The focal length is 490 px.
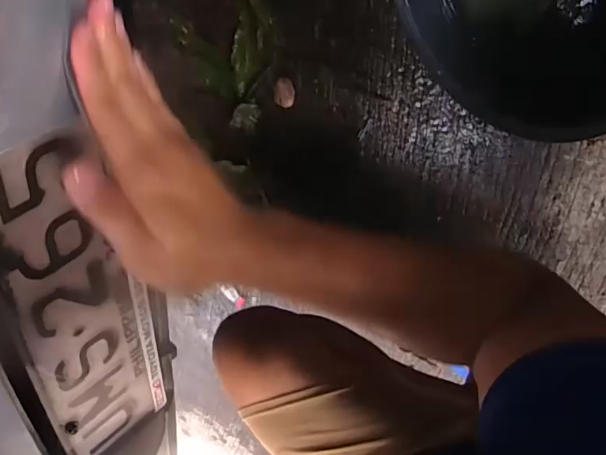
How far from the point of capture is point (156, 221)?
0.25 meters

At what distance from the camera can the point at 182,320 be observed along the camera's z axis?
1182mm

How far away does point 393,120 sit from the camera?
0.68 metres

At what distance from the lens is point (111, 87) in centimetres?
24.7

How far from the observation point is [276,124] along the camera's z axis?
774mm

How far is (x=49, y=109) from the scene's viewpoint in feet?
0.75

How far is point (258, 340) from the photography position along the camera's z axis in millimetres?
647

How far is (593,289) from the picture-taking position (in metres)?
0.65
